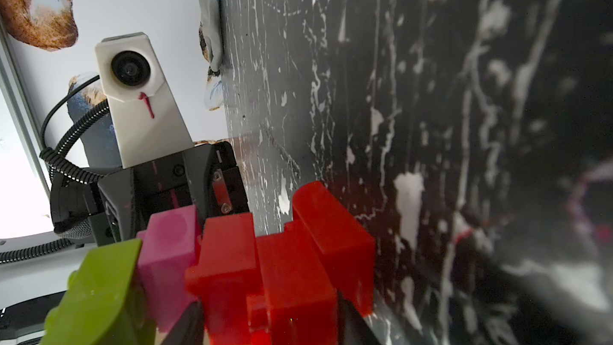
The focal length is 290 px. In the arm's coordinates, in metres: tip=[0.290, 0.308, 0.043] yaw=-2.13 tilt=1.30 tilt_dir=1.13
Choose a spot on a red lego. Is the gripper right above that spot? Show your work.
Red lego: pixel (345, 244)
Going straight down, the gripper lands at: (275, 315)
Gap right in the picture ≈ -0.004 m
Gap up in the picture ≈ 0.020 m
Picture right, in the arm's axes = (cos(yaw), sin(yaw)) = (cos(-2.13), sin(-2.13)) = (-0.531, -0.848)
Picture up, in the arm's axes = (-sin(yaw), cos(yaw)) = (0.848, -0.531)
Move = gap right × picture right + gap up × picture up = -0.004 × (-0.531, -0.848) + 0.020 × (0.848, -0.531) = (0.019, -0.007) m
New position = tip + move = (0.290, 0.308) + (0.019, -0.007) = (0.309, 0.301) m
Distance to move = √(0.019² + (-0.007)²) = 0.02025 m
Lined up (within 0.02 m)? 0.02025 ≥ 0.02, so no
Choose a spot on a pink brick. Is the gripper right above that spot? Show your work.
Pink brick: pixel (171, 233)
Going straight down, the gripper lands at: (275, 315)
Gap right in the picture ≈ -0.032 m
Gap up in the picture ≈ 0.011 m
Picture right, in the arm's axes = (cos(yaw), sin(yaw)) = (cos(-2.13), sin(-2.13)) = (-0.531, -0.848)
Picture up, in the arm's axes = (-sin(yaw), cos(yaw)) = (0.848, -0.531)
Move = gap right × picture right + gap up × picture up = -0.032 × (-0.531, -0.848) + 0.011 × (0.848, -0.531) = (0.026, 0.021) m
New position = tip + move = (0.290, 0.308) + (0.026, 0.021) = (0.316, 0.329) m
Distance to move = √(0.026² + 0.021²) = 0.033 m
Lined up (within 0.02 m)? 0.033 ≥ 0.02, so no
